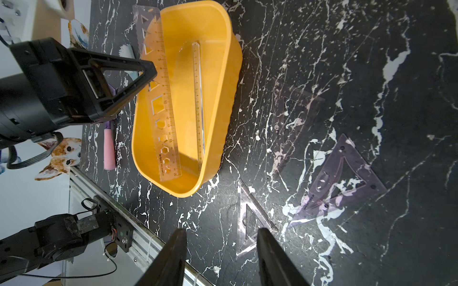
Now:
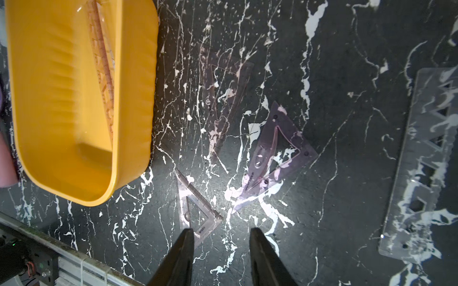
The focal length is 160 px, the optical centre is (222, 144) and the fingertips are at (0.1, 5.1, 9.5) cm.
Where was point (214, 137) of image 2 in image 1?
[278, 158]
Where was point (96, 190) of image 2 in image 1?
[180, 186]
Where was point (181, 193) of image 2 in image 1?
[242, 200]
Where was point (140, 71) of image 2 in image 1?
[227, 99]
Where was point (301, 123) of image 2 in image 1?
[370, 157]
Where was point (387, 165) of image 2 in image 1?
out of view
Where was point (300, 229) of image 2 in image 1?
[359, 258]
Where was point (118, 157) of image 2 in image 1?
[205, 165]
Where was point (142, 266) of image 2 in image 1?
[198, 254]
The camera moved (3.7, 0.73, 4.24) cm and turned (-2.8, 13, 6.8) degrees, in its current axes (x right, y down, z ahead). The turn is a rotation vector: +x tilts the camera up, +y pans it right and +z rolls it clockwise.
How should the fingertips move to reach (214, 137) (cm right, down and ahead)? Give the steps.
Same point in image 1: (278, 158)
Lens distortion: small
Corrected for the turn = (278, 158) rotated by (2.8, -13, -6.8) degrees = (240, 145)
Shift in x = 240 − 214 = 26 px
Pixels from centre = 240 − 222 = 18 px
Depth = (focal length × move right − pixels from centre × move ahead) / shift = (160 × 3.7 − 18 × 4.24) / 26 = (592 − 76.32) / 26 = 515.68 / 26 = 19.8 cm
Right of the camera = (x − centre x) × depth / focal length = (214 − 222) × 19.8 / 160 = -1.0 cm
Down from the camera = (y − centre y) × depth / focal length = (137 − 144) × 19.8 / 160 = -0.9 cm
From the fingertips = (right, down, depth) − fingertips = (-1.0, -0.9, 19.8) − (0.1, 5.1, 9.5) = (-1.1, -6.0, 10.3) cm
Between the fingers? no
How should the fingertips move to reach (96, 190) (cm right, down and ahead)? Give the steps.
Same point in image 1: (180, 186)
Lens distortion: small
Corrected for the turn = (180, 186) rotated by (2.8, -13, -6.8) degrees = (144, 188)
Shift in x = 144 − 96 = 48 px
Pixels from centre = 144 − 222 = -78 px
Depth = (focal length × move right − pixels from centre × move ahead) / shift = (160 × 3.7 − (-78) × 4.24) / 48 = (592 − (-330.72)) / 48 = 922.72 / 48 = 19.2 cm
Right of the camera ≈ -15.1 cm
Down from the camera ≈ 5.1 cm
From the fingertips = (right, down, depth) − fingertips = (-15.1, 5.1, 19.2) − (0.1, 5.1, 9.5) = (-15.2, 0.0, 9.7) cm
Between the fingers? no
